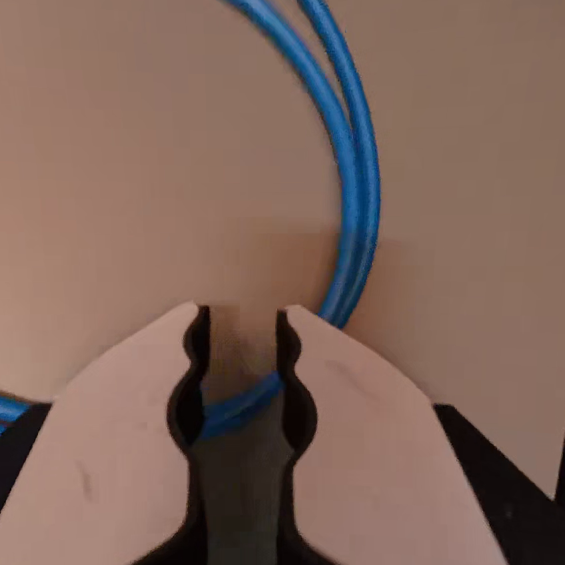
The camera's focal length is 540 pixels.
nearest to cam (the beige table at (22, 167)|the surface at (112, 533)):
the surface at (112, 533)
distance camera to the surface at (433, 113):
0.192 meters
measured distance the beige table at (22, 167) to the surface at (540, 422):
0.185 meters
camera distance the surface at (308, 278) minus the surface at (88, 483):
0.099 meters
depth order the surface at (137, 445) vs the surface at (540, 422) - farther:
the surface at (540, 422)
est. distance the surface at (112, 533) to the surface at (308, 278):
0.116 meters
the surface at (164, 395) range from camera:
0.092 meters
